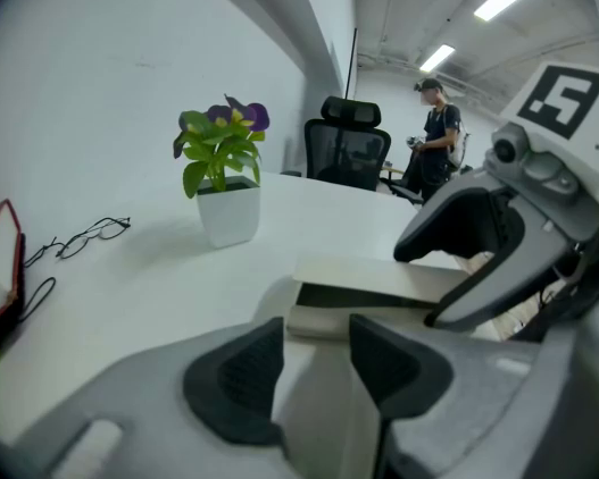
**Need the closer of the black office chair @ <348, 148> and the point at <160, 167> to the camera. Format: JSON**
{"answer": "point at <160, 167>"}

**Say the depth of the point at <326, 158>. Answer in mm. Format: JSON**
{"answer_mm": 929}

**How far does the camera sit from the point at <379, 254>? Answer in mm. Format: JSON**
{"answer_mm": 210}

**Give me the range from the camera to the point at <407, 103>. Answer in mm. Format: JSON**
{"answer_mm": 2697}

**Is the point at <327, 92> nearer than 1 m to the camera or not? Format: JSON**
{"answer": false}

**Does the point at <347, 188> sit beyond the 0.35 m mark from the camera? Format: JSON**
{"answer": true}

